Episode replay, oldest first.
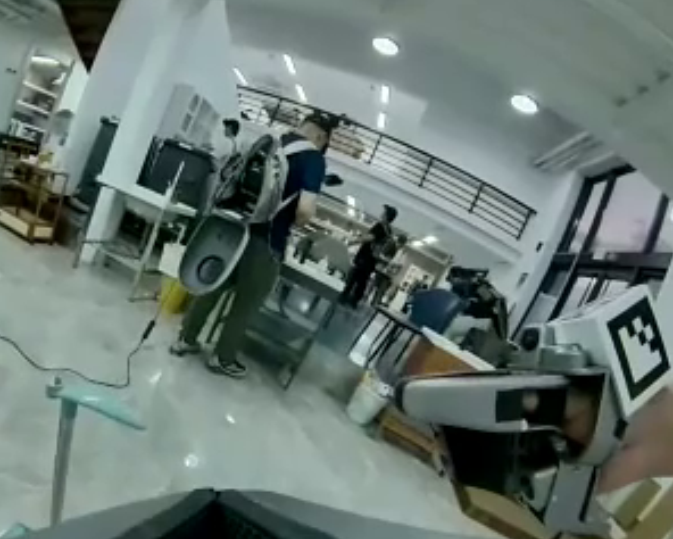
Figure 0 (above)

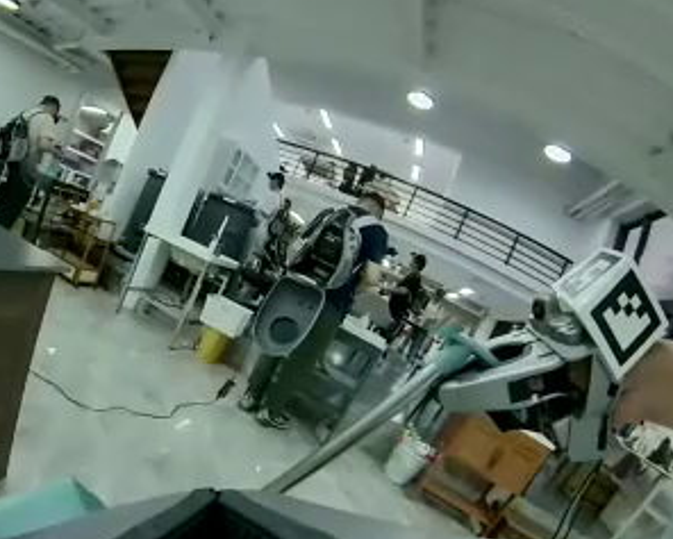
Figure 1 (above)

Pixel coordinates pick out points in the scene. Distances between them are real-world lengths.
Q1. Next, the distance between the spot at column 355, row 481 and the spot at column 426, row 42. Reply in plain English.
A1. Straight-line distance, the spot at column 355, row 481 to the spot at column 426, row 42: 3.00 metres.

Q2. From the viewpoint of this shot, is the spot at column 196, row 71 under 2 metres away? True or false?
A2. False

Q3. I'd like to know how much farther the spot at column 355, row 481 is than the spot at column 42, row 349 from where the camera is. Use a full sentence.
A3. The depth of the spot at column 355, row 481 exceeds that of the spot at column 42, row 349 by 0.58 metres.

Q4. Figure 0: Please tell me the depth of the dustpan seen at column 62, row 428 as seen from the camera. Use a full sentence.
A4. The z-distance from the camera to the dustpan seen at column 62, row 428 is 0.28 metres.

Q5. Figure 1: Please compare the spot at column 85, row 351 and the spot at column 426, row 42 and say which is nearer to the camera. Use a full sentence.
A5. Of the spot at column 426, row 42 and the spot at column 85, row 351, the one nearer the lens is the spot at column 85, row 351.

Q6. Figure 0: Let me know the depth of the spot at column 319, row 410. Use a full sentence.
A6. Seen from the camera, the spot at column 319, row 410 lies at a depth of 2.21 metres.

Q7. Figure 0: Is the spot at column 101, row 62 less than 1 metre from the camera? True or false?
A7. False

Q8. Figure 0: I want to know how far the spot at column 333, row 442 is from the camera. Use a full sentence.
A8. The spot at column 333, row 442 is at a depth of 1.90 metres.

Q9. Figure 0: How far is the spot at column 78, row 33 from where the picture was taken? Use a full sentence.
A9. The spot at column 78, row 33 appears at a camera distance of 3.32 metres.

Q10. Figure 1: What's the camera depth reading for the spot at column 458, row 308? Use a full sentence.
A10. The distance from the camera to the spot at column 458, row 308 is 7.53 metres.

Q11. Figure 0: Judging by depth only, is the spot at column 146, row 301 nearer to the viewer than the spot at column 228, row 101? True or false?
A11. True

